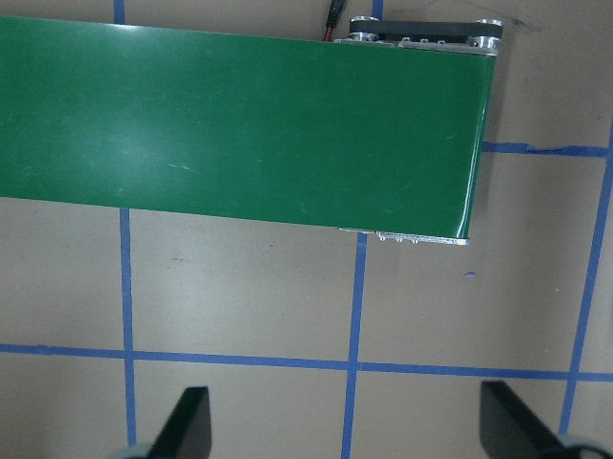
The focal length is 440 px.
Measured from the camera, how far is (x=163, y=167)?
37.6cm

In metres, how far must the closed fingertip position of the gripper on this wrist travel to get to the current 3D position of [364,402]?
0.363

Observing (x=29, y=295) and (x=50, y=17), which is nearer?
(x=50, y=17)

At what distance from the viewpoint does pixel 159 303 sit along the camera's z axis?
0.475 meters

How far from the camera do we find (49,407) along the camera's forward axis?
0.501 metres

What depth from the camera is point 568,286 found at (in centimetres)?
46.4

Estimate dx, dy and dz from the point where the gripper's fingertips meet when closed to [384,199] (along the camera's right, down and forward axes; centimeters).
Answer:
(5.1, -8.3, 21.8)

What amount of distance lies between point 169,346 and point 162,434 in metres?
0.395

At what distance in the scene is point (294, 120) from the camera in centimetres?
36.7

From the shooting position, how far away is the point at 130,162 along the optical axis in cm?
37.6

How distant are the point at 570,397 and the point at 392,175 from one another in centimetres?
33.9

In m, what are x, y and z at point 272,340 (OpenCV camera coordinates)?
(-0.043, 0.124, 0.481)

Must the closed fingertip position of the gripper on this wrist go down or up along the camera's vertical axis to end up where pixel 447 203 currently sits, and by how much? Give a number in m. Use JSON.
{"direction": "up", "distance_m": 0.080}

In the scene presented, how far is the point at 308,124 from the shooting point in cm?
36.8

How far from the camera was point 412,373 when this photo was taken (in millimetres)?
486

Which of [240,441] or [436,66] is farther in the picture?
[240,441]

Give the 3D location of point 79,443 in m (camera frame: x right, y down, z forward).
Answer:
(-0.269, 0.251, 0.509)

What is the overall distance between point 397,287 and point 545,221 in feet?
0.538

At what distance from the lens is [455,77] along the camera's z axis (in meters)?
0.358

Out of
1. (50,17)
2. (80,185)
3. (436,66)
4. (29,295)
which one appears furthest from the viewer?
(29,295)

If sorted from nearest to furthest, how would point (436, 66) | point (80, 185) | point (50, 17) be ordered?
point (436, 66) < point (80, 185) < point (50, 17)

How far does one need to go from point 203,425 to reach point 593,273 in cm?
46.1

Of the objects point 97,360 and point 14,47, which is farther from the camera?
point 97,360

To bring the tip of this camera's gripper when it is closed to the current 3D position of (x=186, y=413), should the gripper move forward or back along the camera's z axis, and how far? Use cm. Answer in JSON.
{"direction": "back", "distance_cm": 3.5}

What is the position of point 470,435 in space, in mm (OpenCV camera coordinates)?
(179, 237, 499)

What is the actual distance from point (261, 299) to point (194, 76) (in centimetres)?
23.4

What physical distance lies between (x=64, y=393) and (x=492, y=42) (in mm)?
560
